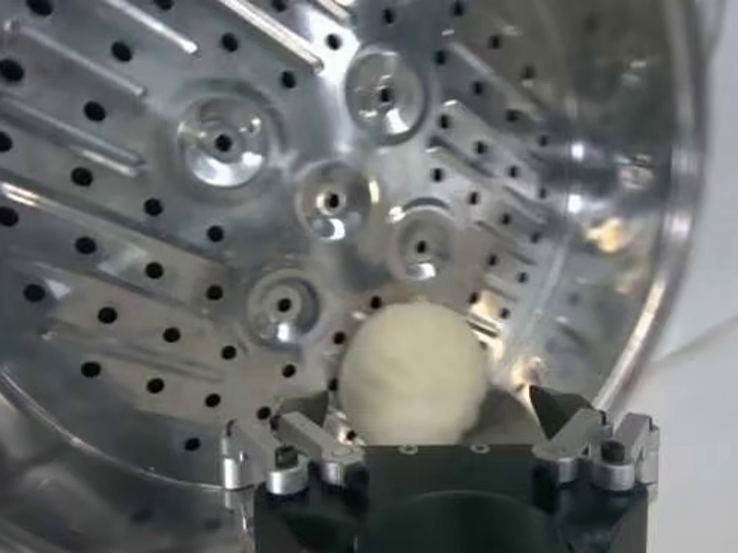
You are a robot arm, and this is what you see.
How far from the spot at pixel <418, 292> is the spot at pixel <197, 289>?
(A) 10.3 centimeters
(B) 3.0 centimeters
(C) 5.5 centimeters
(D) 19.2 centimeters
A
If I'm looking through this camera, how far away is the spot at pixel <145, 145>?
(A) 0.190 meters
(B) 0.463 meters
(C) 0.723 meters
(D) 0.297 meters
A
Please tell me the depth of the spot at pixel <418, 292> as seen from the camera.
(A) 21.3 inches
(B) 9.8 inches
B
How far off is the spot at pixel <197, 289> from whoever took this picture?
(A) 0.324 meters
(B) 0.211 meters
B
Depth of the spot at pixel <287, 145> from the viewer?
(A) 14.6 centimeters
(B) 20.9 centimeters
B
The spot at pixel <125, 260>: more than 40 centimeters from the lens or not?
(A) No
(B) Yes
A
